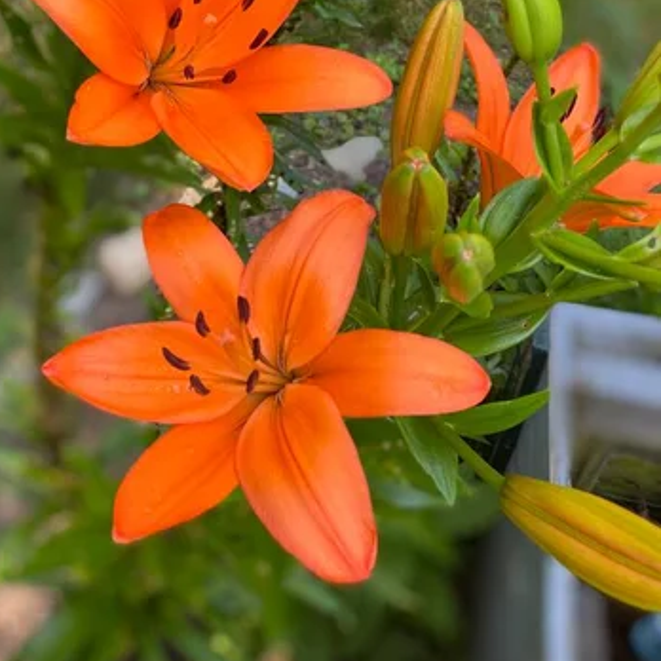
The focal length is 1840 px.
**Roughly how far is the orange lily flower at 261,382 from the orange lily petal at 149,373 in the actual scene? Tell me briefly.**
That's roughly 3.8 centimeters.

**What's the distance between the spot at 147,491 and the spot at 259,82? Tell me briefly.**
About 13.4 centimeters.

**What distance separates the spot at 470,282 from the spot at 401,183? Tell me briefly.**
Looks like 3.6 centimeters.

